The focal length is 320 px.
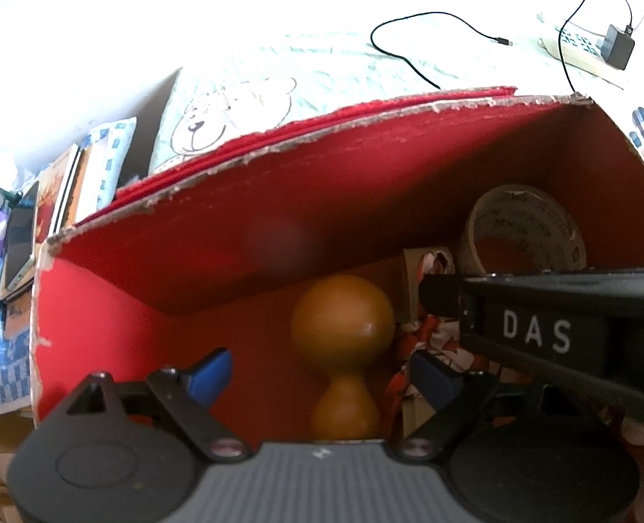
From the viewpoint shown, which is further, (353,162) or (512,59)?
(512,59)

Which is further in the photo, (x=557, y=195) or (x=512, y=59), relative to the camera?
(x=512, y=59)

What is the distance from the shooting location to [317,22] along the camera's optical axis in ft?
1.37

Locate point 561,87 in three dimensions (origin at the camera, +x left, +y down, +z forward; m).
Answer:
(-0.374, -0.280, 0.351)

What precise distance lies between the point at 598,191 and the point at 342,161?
150 mm

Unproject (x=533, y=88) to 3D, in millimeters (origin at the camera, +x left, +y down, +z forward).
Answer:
(-303, -255, 345)

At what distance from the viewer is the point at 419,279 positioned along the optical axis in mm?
171

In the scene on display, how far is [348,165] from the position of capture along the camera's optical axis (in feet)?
0.43

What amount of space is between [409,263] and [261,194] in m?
0.10

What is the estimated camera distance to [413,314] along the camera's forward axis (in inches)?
6.77

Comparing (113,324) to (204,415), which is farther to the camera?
(113,324)

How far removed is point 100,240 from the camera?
121mm

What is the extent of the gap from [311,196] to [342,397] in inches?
3.92

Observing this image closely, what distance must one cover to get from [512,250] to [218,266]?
194 millimetres

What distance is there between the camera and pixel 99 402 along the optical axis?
0.07 m

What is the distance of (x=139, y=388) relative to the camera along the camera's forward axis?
0.08 m

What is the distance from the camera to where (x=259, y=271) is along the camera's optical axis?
0.19 metres

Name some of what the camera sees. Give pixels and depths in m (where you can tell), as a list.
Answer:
- red-and-white patterned cloth (442, 355)
- open red cardboard box (271, 210): 0.144 m
